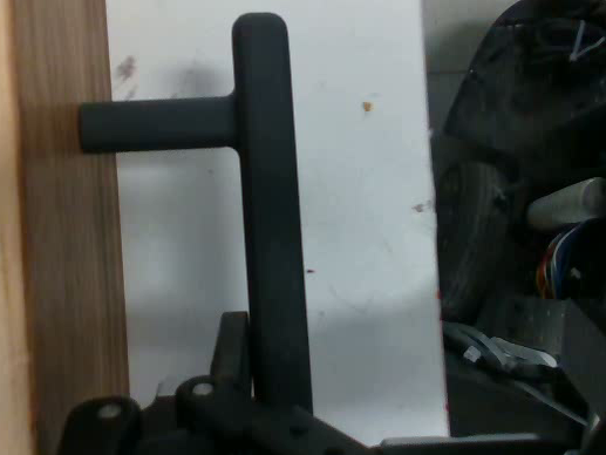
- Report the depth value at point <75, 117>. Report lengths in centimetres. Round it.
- Approx. 17 centimetres.
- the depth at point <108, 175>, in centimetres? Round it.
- Approx. 23 centimetres.
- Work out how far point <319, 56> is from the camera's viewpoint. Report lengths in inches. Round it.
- Approx. 10 inches.
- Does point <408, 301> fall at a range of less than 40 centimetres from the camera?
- Yes.
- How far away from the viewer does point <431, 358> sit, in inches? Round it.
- Approx. 10 inches.
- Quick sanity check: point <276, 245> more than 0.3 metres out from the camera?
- No.
